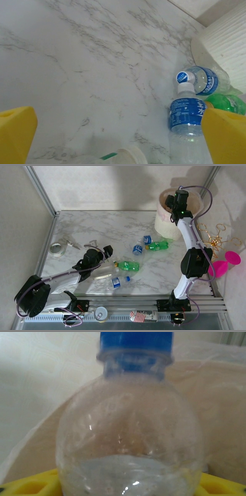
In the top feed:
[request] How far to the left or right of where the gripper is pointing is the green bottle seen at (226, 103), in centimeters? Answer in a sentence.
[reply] With respect to the gripper tips, the lateral displacement of the green bottle seen at (226, 103) is 22.9 centimeters to the right.
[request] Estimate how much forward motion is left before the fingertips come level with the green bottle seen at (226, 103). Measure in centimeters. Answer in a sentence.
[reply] Projected onto the approach axis, the distance from the fingertips to the green bottle seen at (226, 103) comes to 19.8 centimeters.
